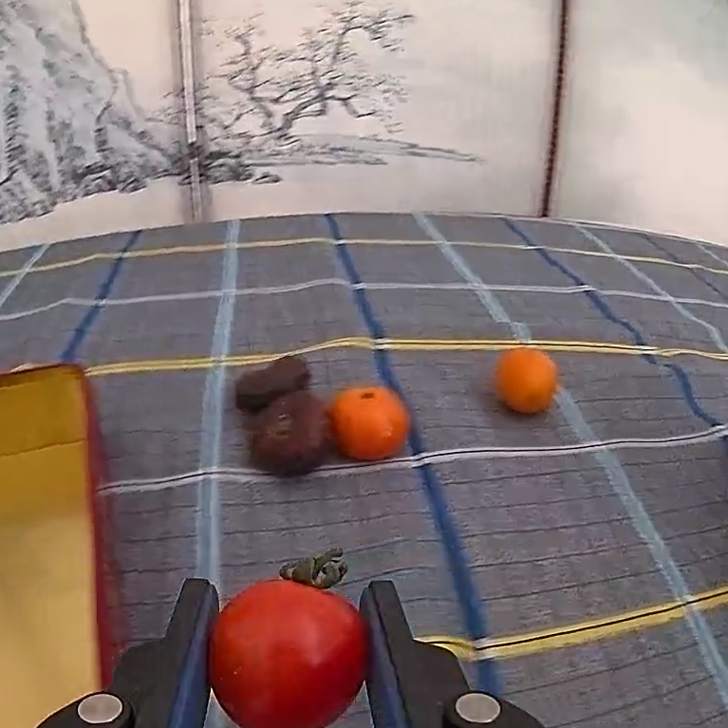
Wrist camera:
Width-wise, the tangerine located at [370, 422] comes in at 3.8 centimeters.
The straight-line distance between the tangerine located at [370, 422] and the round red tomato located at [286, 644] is 18.5 centimeters.
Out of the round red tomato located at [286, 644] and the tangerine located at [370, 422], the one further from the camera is the tangerine.
